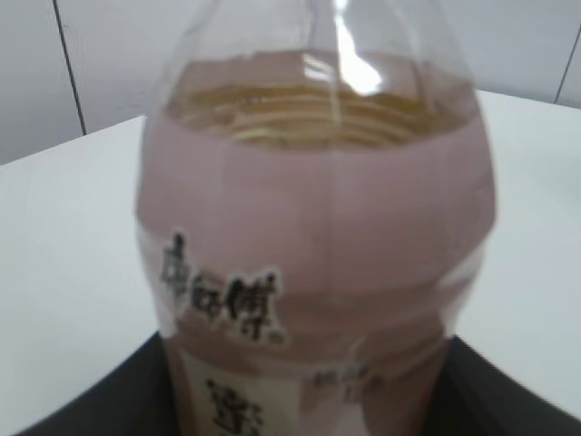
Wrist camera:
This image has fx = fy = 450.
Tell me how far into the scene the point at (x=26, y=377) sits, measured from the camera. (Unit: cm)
The point at (x=26, y=377) is at a depth of 21.7 cm.
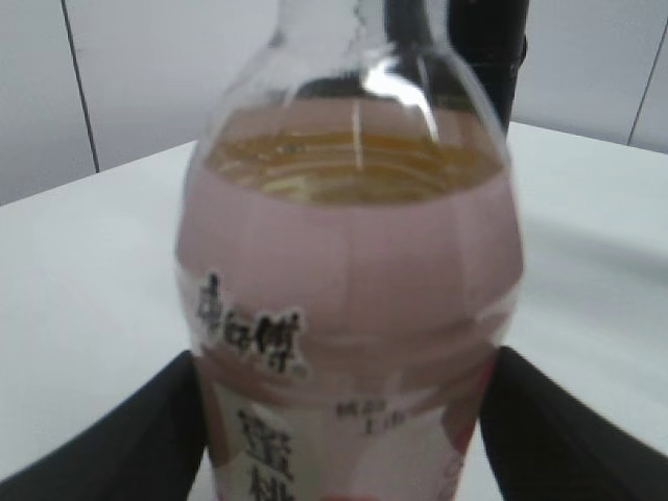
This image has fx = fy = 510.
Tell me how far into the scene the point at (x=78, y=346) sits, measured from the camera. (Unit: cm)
The point at (x=78, y=346) is at a depth of 27.5 cm.
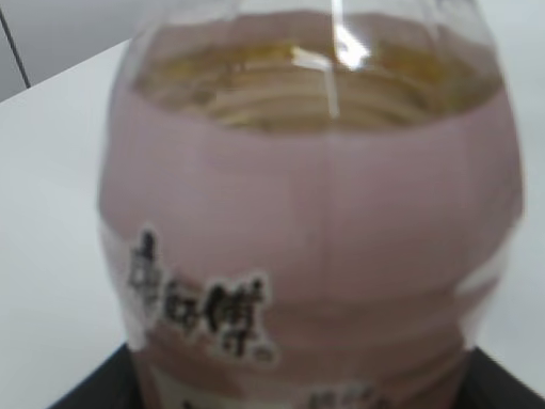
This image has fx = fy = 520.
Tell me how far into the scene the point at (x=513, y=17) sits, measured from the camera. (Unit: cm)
The point at (x=513, y=17) is at a depth of 50.5 cm.
